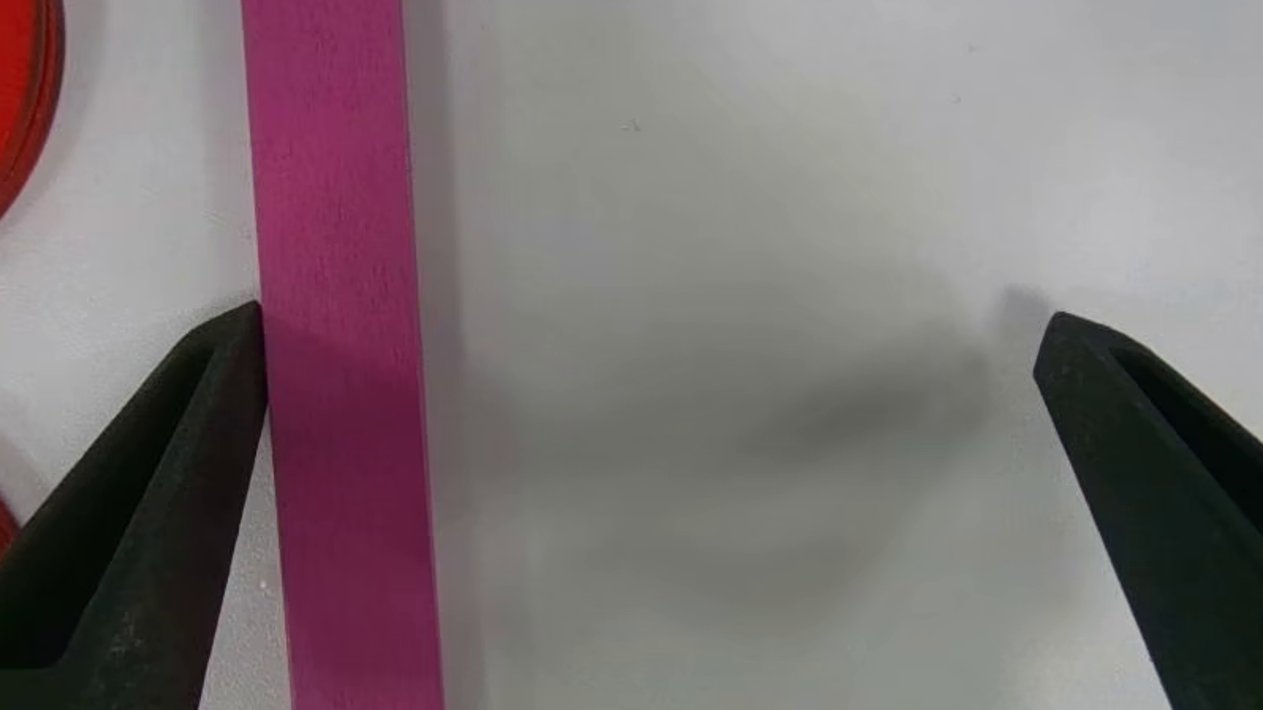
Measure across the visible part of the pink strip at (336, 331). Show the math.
Real size ≈ 1.7 cm
Opposite edges: (265, 336), (420, 326)
Size in pixels = √((420 - 265)² + (336 - 326)²) = 155 px
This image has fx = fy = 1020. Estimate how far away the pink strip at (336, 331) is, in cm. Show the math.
Distance = focal length · real size / size in pixels = 1020 · 1.7 / 155 = 11.2 cm
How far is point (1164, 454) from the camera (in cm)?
9.4
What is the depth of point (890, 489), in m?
0.131
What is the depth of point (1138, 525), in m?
0.100
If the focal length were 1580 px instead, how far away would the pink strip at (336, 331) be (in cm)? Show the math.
Distance = focal length · real size / size in pixels = 1580 · 1.7 / 155 = 17.3 cm
